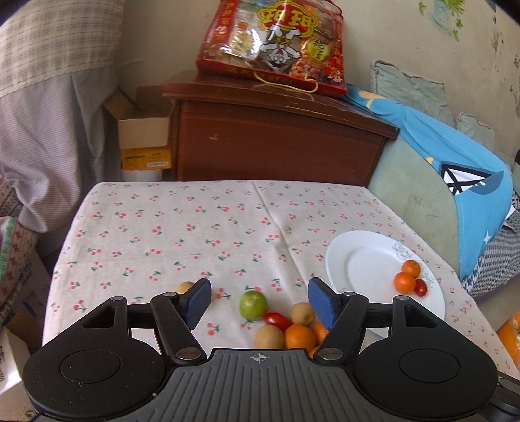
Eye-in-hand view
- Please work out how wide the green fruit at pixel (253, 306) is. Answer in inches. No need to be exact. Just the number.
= 1
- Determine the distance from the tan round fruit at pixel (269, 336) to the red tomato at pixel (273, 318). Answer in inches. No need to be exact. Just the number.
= 1
